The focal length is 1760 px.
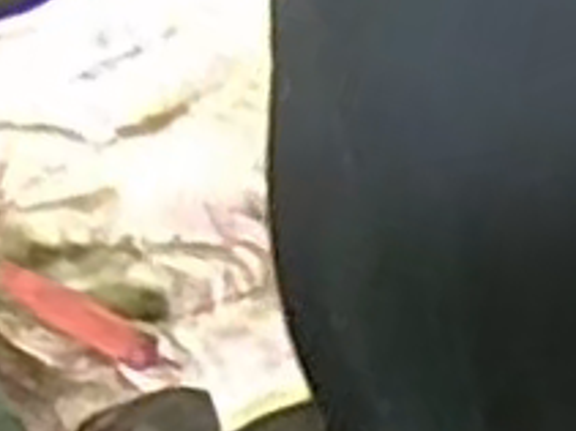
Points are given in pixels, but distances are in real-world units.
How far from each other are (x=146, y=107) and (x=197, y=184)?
0.114ft

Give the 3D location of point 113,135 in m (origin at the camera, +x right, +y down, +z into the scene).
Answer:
(-0.054, -0.025, 0.546)

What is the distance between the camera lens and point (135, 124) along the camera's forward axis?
547mm

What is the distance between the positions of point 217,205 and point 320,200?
0.441 feet

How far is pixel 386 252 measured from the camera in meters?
0.384

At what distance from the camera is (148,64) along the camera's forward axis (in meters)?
0.563

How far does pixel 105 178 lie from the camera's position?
535 mm

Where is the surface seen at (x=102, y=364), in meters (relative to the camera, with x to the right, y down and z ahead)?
(-0.054, 0.043, 0.509)

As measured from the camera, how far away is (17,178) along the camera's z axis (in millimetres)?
538

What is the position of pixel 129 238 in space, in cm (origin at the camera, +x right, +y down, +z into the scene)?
(-4.7, 0.7, 52.6)

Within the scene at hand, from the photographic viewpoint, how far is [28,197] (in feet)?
1.754

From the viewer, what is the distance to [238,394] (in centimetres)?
51.4

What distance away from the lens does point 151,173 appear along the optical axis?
0.536 m

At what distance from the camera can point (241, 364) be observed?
1.694 feet
